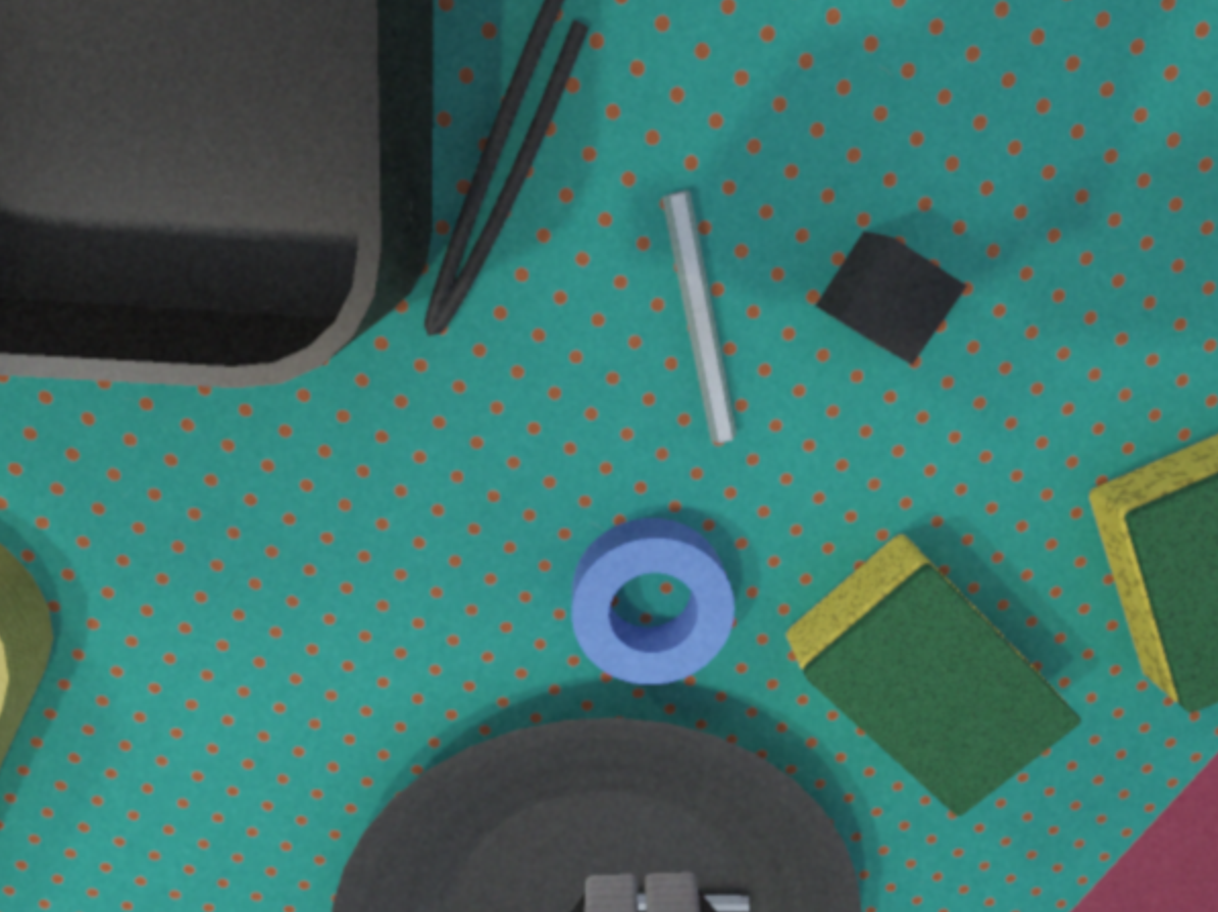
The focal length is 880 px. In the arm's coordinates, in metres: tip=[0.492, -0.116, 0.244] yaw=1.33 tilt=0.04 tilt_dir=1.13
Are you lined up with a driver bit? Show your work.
Driver bit: at (700, 315)
Spot straight below the gripper: (600, 458)
Offset right in the image ≈ 0.035 m
Offset up in the image ≈ 0.051 m
Image right, in the arm's axes = (cos(yaw), sin(yaw)) = (cos(1.33), sin(1.33)) = (0.238, 0.971)
Image up, in the arm's axes = (-sin(yaw), cos(yaw)) = (-0.971, 0.238)
Move = offset right × image right + offset up × image up = 0.035 × (0.238, 0.971) + 0.051 × (-0.971, 0.238) = (-0.041, 0.046) m
Goal = tip + move = (0.492, -0.116) + (-0.041, 0.046) = (0.451, -0.070) m
Length of the move = √((-0.041)² + 0.046²) = 0.062 m
Lined up (within 0.02 m)? 0.062 ≥ 0.02, so no
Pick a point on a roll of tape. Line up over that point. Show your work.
Roll of tape: at (664, 641)
Spot straight below the gripper: (600, 458)
Offset right in the image ≈ 0.020 m
Offset up in the image ≈ -0.068 m
Image right, in the arm's axes = (cos(yaw), sin(yaw)) = (cos(1.33), sin(1.33)) = (0.238, 0.971)
Image up, in the arm's axes = (-sin(yaw), cos(yaw)) = (-0.971, 0.238)
Move = offset right × image right + offset up × image up = 0.020 × (0.238, 0.971) + (-0.068) × (-0.971, 0.238) = (0.071, 0.003) m
Goal = tip + move = (0.492, -0.116) + (0.071, 0.003) = (0.563, -0.113) m
Length of the move = √(0.071² + 0.003²) = 0.071 m
Lined up already (within 0.02 m)? 0.071 ≥ 0.02, so no
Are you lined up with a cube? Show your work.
Cube: at (890, 294)
Spot straight below the gripper: (600, 458)
Offset right in the image ≈ 0.091 m
Offset up in the image ≈ 0.057 m
Image right, in the arm's axes = (cos(yaw), sin(yaw)) = (cos(1.33), sin(1.33)) = (0.238, 0.971)
Image up, in the arm's axes = (-sin(yaw), cos(yaw)) = (-0.971, 0.238)
Move = offset right × image right + offset up × image up = 0.091 × (0.238, 0.971) + 0.057 × (-0.971, 0.238) = (-0.034, 0.102) m
Goal = tip + move = (0.492, -0.116) + (-0.034, 0.102) = (0.458, -0.014) m
Length of the move = √((-0.034)² + 0.102²) = 0.108 m
Lined up (within 0.02 m)? 0.108 ≥ 0.02, so no
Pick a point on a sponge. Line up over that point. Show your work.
Sponge: at (929, 678)
Spot straight below the gripper: (600, 458)
Offset right in the image ≈ 0.112 m
Offset up in the image ≈ -0.078 m
Image right, in the arm's axes = (cos(yaw), sin(yaw)) = (cos(1.33), sin(1.33)) = (0.238, 0.971)
Image up, in the arm's axes = (-sin(yaw), cos(yaw)) = (-0.971, 0.238)
Move = offset right × image right + offset up × image up = 0.112 × (0.238, 0.971) + (-0.078) × (-0.971, 0.238) = (0.102, 0.090) m
Goal = tip + move = (0.492, -0.116) + (0.102, 0.090) = (0.594, -0.026) m
Length of the move = √(0.102² + 0.090²) = 0.136 m
Lined up already (within 0.02 m)? 0.136 ≥ 0.02, so no
